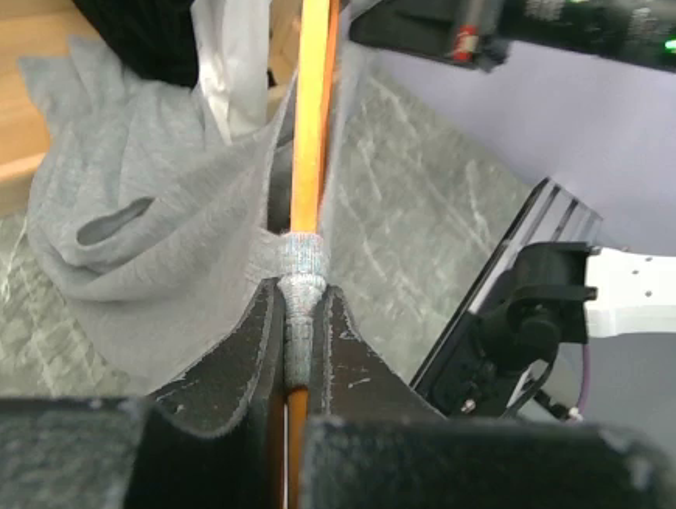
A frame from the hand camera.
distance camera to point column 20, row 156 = 54 cm
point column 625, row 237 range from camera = 81 cm
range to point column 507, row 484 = 3 cm
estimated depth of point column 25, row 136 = 55 cm
